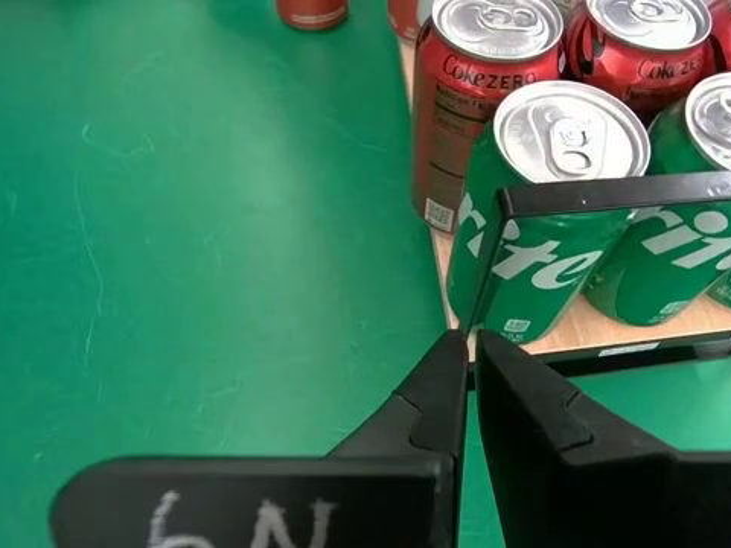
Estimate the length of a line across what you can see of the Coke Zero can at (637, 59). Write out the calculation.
Physical size ~ 5.7 cm
Edges: (568, 59), (705, 59)
Size in the image = 705 - 568 = 137 px
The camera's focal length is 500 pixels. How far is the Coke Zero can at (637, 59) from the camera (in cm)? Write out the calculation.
Depth = focal length * physical size / size in the image = 500 * 5.7 / 137 = 20.8 cm
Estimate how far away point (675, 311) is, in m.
0.249
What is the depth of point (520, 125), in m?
0.171
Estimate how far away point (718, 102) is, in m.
0.180
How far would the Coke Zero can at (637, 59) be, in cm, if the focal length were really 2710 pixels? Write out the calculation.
Depth = focal length * physical size / size in the image = 2710 * 5.7 / 137 = 112.8 cm
